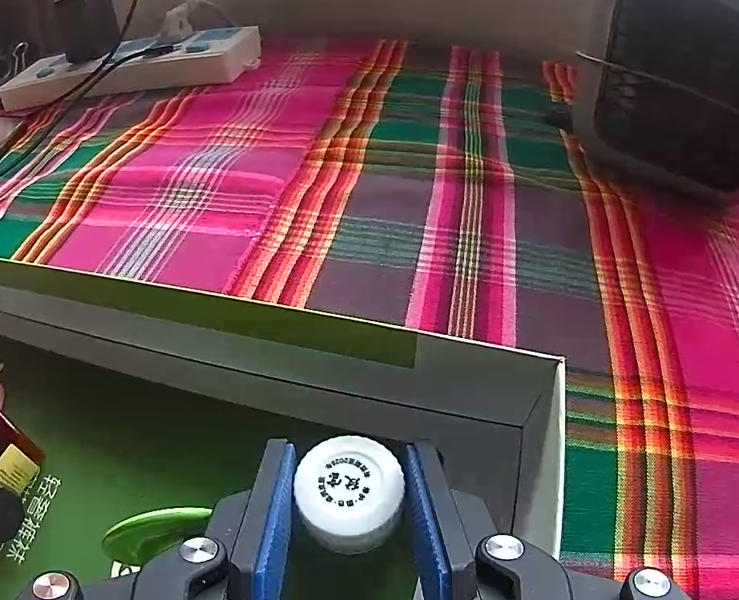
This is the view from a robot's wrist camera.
How far away does pixel <399, 13> sit from the point where this was shot? No need to be exact. 396 millimeters.
What's the additional depth of pixel <29, 203> compared with pixel <95, 566>? No need to be exact. 122 millimeters.
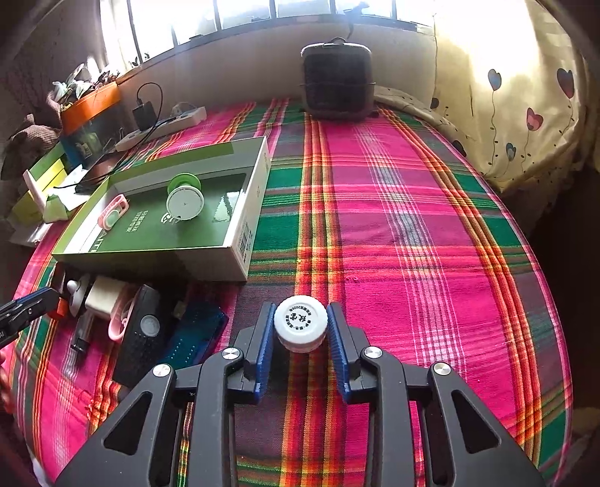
How far away does pixel <117, 176> sit from the point where this was shot? No need to be exact. 239 millimeters.
What's the additional depth of pixel <348, 75> compared with pixel <286, 350>? No need to be exact. 148 millimeters.
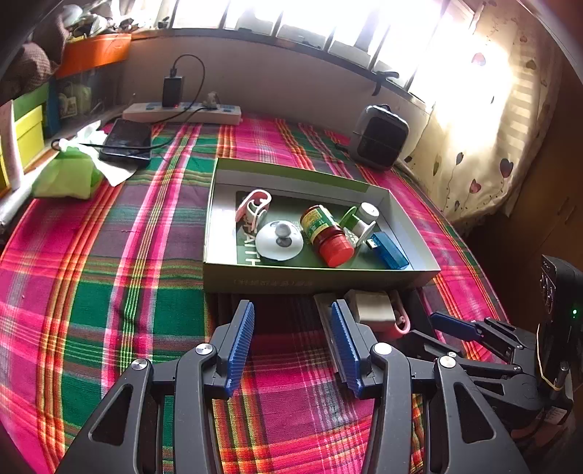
How far away does pixel <344, 249> sit from the point where this was shot? No need to be exact. 193 millimeters.
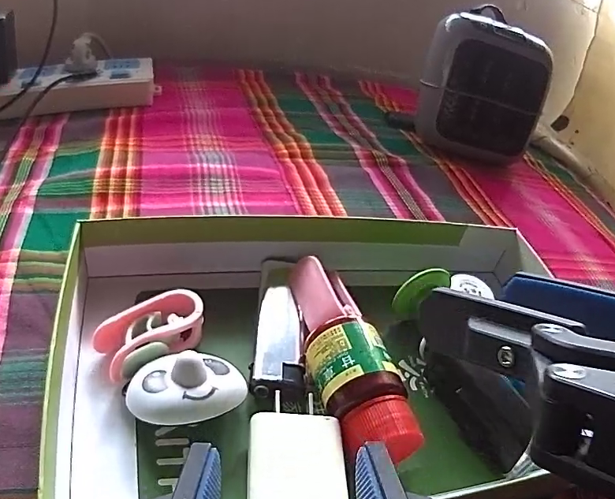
How far away does pixel <300, 157> sit from the point where this was shot? No need to be exact. 371 millimeters.
